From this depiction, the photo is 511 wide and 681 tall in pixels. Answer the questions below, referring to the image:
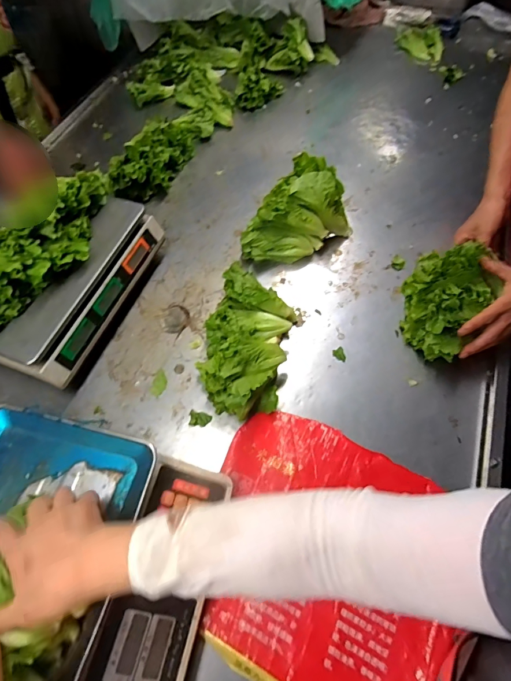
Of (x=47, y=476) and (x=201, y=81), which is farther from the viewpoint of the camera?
(x=201, y=81)

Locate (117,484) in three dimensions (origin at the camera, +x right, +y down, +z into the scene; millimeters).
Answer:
(-166, 173, 449)

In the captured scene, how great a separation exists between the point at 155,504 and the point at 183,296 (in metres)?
0.372

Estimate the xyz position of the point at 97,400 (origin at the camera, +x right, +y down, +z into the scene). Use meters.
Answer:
(-0.257, 0.097, 0.607)

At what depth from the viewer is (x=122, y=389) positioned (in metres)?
0.613

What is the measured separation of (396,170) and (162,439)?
757 mm

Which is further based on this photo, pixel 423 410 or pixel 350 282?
pixel 350 282

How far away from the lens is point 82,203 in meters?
0.591

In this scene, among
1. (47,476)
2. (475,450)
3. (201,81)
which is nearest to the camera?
(47,476)

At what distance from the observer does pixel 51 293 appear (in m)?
0.575

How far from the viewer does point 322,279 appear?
70.6 cm

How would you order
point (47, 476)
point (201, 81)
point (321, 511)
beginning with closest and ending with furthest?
point (321, 511), point (47, 476), point (201, 81)

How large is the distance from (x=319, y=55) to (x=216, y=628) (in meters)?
1.341

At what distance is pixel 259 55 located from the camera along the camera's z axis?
40.99 inches

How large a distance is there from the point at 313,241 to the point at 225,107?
1.650ft

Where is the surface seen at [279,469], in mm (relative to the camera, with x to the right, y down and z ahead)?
(35, 187, 541)

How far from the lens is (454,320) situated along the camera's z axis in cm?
55.7

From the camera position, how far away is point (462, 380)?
1.957 ft

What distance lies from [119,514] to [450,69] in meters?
1.269

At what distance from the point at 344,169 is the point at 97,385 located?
2.331ft

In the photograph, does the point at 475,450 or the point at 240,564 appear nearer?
the point at 240,564

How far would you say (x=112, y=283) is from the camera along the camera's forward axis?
62.2cm

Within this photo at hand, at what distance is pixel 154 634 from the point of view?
0.417m
